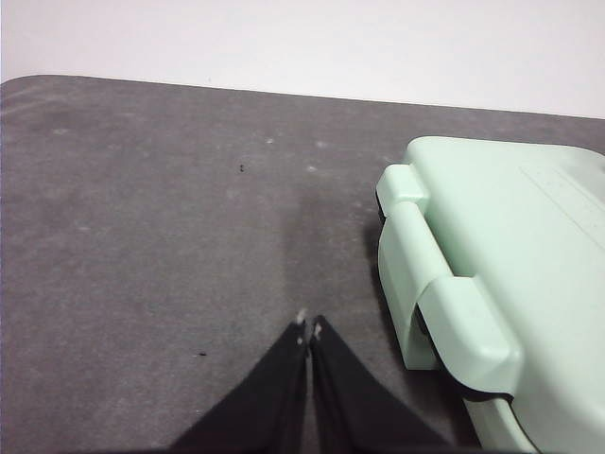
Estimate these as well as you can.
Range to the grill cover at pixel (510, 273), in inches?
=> Close to 7.8 inches.
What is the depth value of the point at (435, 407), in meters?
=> Roughly 0.233 meters.
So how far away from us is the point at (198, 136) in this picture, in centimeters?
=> 50.3 centimeters, roughly.
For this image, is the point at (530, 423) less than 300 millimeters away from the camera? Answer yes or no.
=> Yes.
